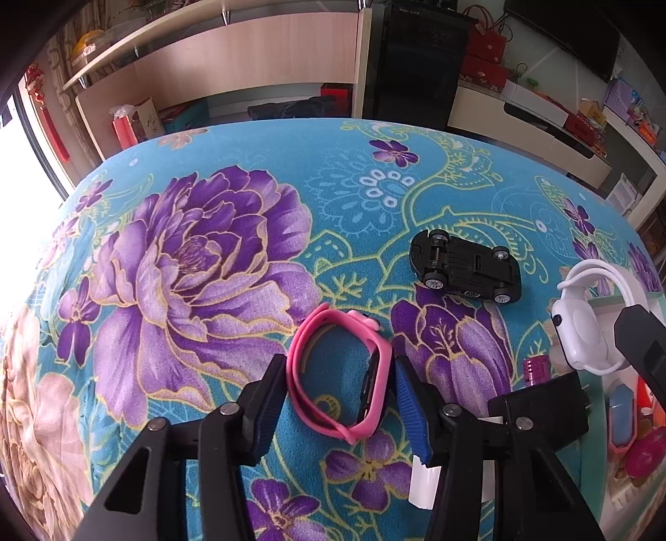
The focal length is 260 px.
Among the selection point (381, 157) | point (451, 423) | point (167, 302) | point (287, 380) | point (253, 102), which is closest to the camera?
point (451, 423)

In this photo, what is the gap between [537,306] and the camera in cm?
14.3

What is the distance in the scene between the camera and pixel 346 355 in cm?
12.6

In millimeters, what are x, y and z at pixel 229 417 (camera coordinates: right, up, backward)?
(-35, -40, -71)

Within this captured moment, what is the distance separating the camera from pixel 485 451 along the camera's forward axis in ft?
0.201

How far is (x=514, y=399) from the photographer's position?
0.093m

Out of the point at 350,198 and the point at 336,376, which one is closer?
the point at 336,376

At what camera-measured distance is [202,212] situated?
17.0 centimetres

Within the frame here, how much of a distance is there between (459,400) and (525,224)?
16.8 cm

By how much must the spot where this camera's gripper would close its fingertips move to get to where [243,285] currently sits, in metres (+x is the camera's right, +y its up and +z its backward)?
(-0.055, 0.040, -0.011)

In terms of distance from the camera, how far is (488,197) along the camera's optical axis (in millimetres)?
187

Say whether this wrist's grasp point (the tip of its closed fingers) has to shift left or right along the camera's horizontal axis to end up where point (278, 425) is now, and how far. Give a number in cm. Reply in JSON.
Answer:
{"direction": "left", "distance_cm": 2.8}

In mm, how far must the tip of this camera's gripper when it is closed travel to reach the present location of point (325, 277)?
47

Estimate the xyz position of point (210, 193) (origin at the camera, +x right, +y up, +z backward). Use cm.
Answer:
(-10.5, 8.2, -18.0)

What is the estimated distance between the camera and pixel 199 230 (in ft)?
0.527

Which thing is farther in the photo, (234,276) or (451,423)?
(234,276)

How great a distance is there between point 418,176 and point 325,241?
106mm

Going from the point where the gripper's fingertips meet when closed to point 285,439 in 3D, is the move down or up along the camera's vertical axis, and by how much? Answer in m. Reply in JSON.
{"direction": "down", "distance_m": 0.033}

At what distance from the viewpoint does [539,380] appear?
0.369 ft

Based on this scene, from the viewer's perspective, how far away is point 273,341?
4.97 inches

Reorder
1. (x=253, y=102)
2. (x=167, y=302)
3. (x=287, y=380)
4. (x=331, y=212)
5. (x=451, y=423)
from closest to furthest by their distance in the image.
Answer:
1. (x=451, y=423)
2. (x=287, y=380)
3. (x=167, y=302)
4. (x=331, y=212)
5. (x=253, y=102)

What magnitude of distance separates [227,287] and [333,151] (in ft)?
0.497

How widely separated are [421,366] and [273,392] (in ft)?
0.251

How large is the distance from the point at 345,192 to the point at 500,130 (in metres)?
1.282

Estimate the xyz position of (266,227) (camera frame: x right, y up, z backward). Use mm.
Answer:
(-48, 44, -162)

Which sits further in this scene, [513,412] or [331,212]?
[331,212]

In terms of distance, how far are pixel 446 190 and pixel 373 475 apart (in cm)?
20.6
